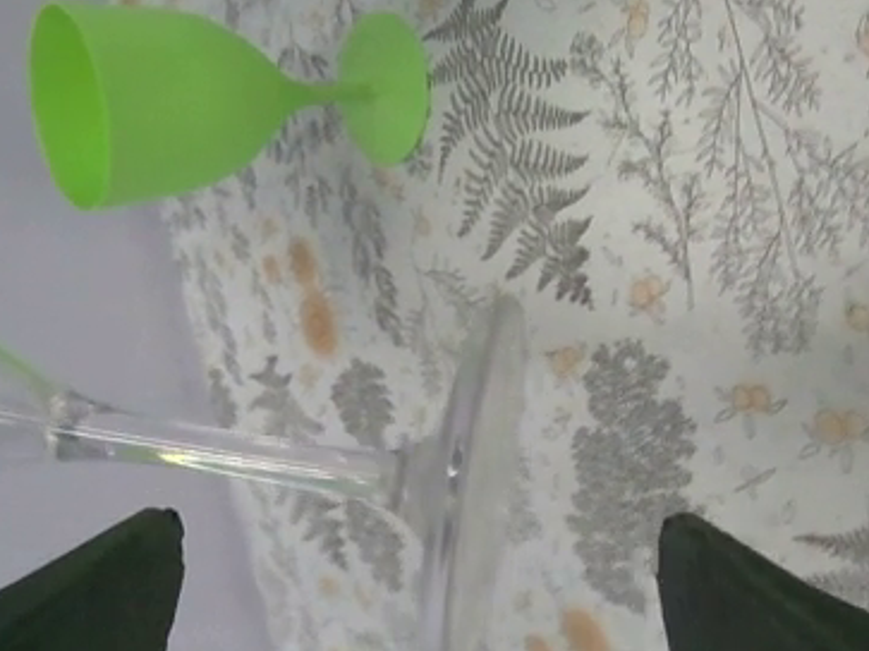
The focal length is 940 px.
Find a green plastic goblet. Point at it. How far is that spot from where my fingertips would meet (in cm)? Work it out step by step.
Where the fingertips would meet: pixel (415, 526), depth ≈ 14.9 cm
Green plastic goblet: pixel (154, 99), depth ≈ 36.5 cm
Forward = object depth - fingertip depth = 36.5 - 14.9 = 21.6 cm
Right of the fingertips ≈ -10.8 cm
Down from the fingertips ≈ -14.1 cm
Straight-line distance = sqrt(forward^2 + right^2 + down^2) = sqrt(21.6^2 + (-10.8)^2 + (-14.1)^2) = 28.0 cm
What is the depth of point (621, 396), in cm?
41.4
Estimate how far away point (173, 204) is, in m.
0.695
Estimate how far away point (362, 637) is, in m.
0.643
